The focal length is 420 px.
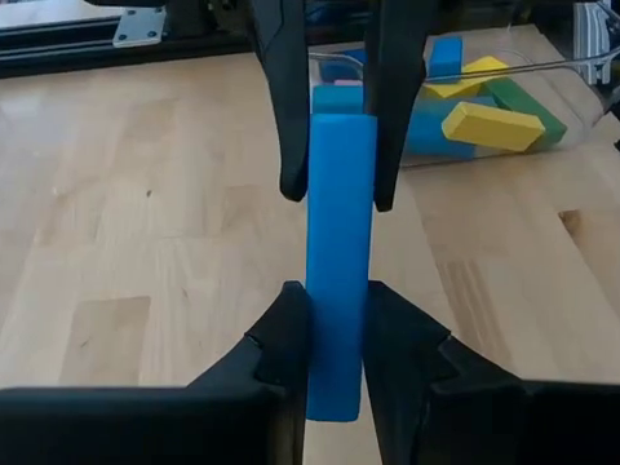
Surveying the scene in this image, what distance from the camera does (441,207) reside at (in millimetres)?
309

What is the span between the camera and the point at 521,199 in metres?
0.31

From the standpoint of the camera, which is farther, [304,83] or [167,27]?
[167,27]

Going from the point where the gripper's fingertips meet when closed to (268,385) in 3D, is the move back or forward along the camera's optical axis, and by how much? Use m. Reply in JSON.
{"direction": "back", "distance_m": 0.051}

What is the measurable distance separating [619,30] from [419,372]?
41.6 cm

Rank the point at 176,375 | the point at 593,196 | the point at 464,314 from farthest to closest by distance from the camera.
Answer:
the point at 593,196 → the point at 464,314 → the point at 176,375

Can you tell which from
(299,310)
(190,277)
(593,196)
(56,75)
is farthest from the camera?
(56,75)

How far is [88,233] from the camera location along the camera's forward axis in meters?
0.30

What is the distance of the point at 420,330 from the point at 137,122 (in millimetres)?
375

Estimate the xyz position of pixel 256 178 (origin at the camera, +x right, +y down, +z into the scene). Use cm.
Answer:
(-4.3, -4.2, 33.2)

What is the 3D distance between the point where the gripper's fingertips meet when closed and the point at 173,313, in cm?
17.9

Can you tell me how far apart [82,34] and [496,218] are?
474 mm

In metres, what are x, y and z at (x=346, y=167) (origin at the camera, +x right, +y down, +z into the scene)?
(0.008, -0.015, 0.096)

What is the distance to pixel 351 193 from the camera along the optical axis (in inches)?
3.82

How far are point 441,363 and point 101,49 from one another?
0.49m

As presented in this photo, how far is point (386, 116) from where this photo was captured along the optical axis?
0.337ft

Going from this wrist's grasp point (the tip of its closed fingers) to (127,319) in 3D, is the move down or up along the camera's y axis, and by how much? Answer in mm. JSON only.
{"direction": "down", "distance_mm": 35}

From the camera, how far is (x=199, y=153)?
0.35m

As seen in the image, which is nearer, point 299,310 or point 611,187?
point 299,310

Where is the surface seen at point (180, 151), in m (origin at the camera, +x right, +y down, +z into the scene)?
(-0.112, -0.069, 0.355)

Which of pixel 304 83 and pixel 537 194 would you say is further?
pixel 537 194

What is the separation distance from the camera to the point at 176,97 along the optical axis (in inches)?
16.03

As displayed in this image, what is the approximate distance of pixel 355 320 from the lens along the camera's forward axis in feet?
0.33

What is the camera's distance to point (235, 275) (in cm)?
27.7

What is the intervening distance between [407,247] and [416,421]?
23.1 centimetres

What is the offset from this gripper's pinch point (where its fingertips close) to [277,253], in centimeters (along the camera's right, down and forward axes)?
(-2.7, -0.6, 17.7)

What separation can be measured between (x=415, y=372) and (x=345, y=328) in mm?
38
